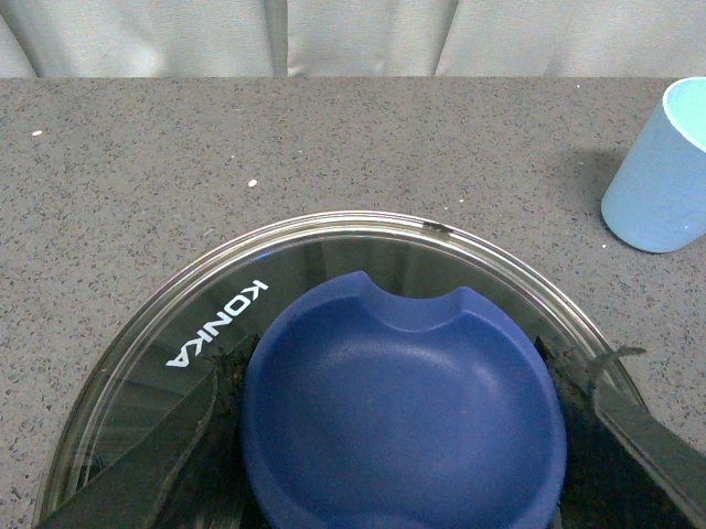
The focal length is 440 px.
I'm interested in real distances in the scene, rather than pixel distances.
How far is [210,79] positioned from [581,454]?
36.2 cm

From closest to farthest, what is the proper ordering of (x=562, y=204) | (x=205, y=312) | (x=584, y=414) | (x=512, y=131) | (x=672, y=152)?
1. (x=584, y=414)
2. (x=205, y=312)
3. (x=672, y=152)
4. (x=562, y=204)
5. (x=512, y=131)

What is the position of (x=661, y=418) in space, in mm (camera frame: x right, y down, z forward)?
(158, 75, 222)

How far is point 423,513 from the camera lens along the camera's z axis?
7.5cm

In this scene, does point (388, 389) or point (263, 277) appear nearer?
point (388, 389)

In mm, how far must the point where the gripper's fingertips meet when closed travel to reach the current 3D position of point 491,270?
66

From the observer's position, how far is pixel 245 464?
0.07 metres

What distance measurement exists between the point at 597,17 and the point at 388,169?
219mm

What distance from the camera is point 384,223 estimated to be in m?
0.16

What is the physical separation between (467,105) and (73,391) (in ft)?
1.08

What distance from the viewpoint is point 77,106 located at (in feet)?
1.06

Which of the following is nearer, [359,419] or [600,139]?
[359,419]

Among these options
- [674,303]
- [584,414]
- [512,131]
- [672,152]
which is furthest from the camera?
[512,131]

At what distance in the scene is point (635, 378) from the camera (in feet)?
0.76

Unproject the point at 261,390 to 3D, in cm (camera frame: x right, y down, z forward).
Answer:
(-1.6, 2.2, 8.0)

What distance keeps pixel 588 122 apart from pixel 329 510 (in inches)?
14.72

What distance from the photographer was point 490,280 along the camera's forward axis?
0.15 m

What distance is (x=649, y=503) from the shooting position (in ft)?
0.21

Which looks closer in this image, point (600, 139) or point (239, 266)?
point (239, 266)

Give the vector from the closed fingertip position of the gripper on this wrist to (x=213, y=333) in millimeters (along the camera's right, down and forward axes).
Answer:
(-52, 0, 29)

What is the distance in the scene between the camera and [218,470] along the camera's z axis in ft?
0.24

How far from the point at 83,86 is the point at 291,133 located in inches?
6.63

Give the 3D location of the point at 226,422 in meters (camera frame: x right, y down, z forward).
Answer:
(-0.021, 0.025, 0.073)

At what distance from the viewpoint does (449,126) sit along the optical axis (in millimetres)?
337

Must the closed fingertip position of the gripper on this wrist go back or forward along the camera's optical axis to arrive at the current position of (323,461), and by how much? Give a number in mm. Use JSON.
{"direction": "back", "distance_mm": 23}

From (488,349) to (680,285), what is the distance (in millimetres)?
253

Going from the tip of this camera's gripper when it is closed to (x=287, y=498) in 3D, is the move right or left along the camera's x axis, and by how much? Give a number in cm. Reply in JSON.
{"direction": "left", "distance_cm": 2.1}
